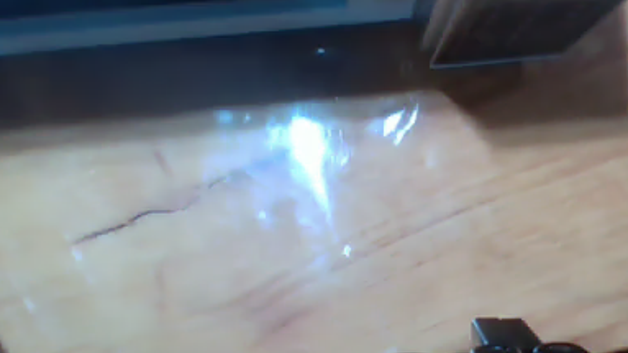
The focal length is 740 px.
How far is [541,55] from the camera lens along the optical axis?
1.442ft

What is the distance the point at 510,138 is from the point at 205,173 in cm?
18.4

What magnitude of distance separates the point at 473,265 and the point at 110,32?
0.246 meters

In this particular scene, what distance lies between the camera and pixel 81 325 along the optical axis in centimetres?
44.9

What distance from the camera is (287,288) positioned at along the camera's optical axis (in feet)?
1.449

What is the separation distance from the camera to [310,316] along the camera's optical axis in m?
0.440

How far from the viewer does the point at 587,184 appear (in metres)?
0.434

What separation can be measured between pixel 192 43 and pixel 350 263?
0.536 feet

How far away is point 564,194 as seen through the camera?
17.10 inches

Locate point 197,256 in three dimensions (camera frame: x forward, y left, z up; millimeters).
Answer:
(447, 68, -47)

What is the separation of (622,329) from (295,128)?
8.93 inches

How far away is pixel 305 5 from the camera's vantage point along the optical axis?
40.4cm

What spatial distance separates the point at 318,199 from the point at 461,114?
3.95 inches

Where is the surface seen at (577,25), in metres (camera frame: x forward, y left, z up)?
(0.346, -0.126, 0.072)

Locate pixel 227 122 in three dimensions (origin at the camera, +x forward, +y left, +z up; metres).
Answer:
(0.451, 0.052, 0.033)

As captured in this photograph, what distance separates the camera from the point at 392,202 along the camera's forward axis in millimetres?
441

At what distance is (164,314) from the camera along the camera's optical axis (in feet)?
1.463

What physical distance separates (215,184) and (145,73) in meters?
0.080
